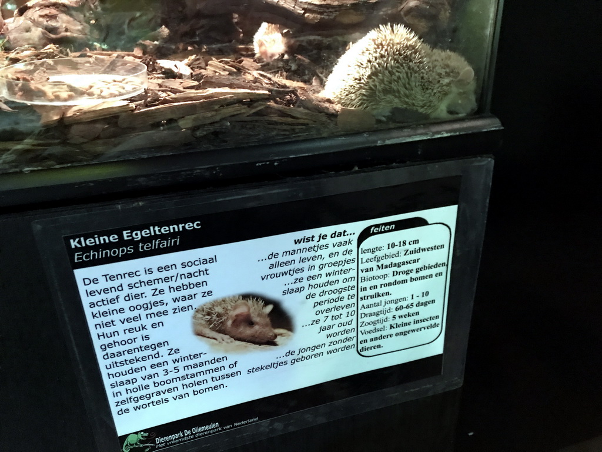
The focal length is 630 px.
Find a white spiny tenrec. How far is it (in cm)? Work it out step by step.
Location: (401, 76)
Edges: (334, 67), (475, 85)
Size in pixels = √((475 − 334)² + (85 − 67)²) = 142 px
Actual size ≈ 14.0 cm
Depth = focal length × actual size ÷ size in pixels = 630 × 14.0 ÷ 142 = 62.1 cm
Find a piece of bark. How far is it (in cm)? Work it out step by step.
Location: (171, 111)
Edges: (117, 122), (237, 99)
Size in pixels = √((237 − 117)² + (122 − 99)²) = 122 px
Actual size ≈ 11.1 cm
Depth = focal length × actual size ÷ size in pixels = 630 × 11.1 ÷ 122 = 57.3 cm
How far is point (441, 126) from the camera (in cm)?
64.4
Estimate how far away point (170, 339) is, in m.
0.653
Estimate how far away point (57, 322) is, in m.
0.619
